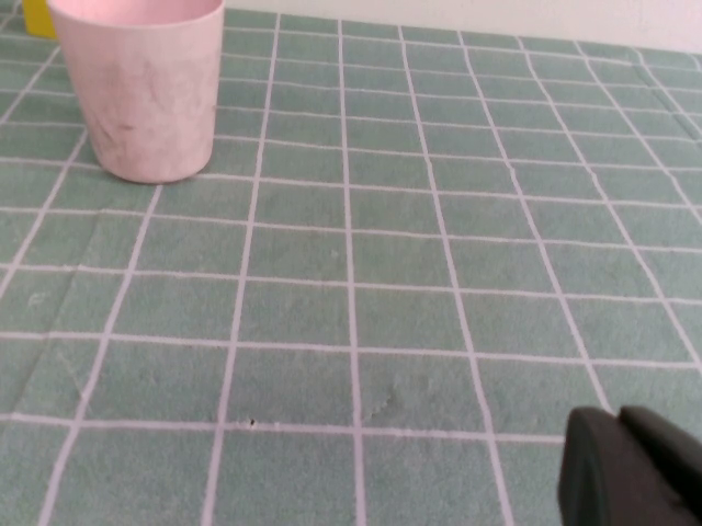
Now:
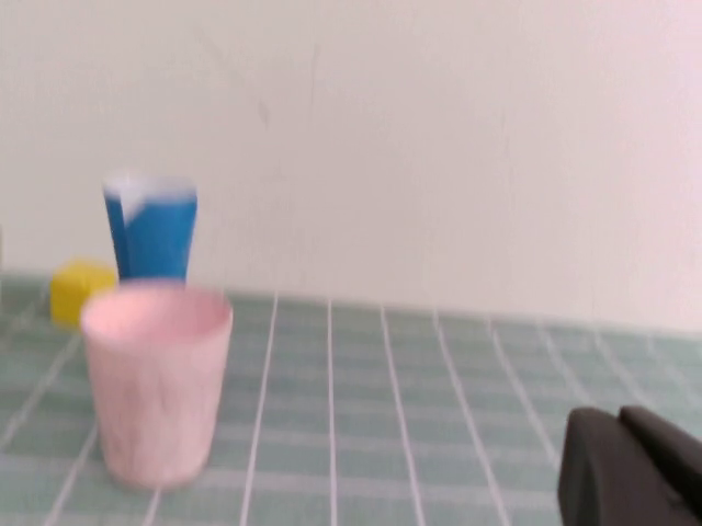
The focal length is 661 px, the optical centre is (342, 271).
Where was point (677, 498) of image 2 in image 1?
on the gripper
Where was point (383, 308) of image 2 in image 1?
[400, 27]
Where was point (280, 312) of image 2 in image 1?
[284, 26]
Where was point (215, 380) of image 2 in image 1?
[210, 68]
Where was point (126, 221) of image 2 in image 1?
out of view
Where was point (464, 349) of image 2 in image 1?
[491, 65]
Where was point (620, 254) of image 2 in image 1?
out of view
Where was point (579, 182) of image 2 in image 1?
out of view
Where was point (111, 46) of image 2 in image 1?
out of view
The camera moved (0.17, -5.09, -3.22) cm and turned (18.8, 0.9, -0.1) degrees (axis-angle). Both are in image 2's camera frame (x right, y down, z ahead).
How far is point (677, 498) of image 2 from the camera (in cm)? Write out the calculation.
In image 1: it moves with the camera, so can't triangulate
Depth by eye ≈ 8.4 cm
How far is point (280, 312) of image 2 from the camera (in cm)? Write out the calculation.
In image 1: (284, 26)
Lens distortion: small
Corrected for the turn = (284, 26) rotated by (-18.8, -0.9, 0.1) degrees = (278, 253)
Shift in y = 253 − 312 = -59 px
Pixels from centre = 253 − 271 = -18 px
Depth = (focal length × move down − pixels from centre × move ahead) ÷ shift = (661 × (-5.09) − (-18) × (-3.22)) ÷ (-59) = (-3364.49 − 57.96) ÷ (-59) = -3422.45 ÷ (-59) = 58.0 cm
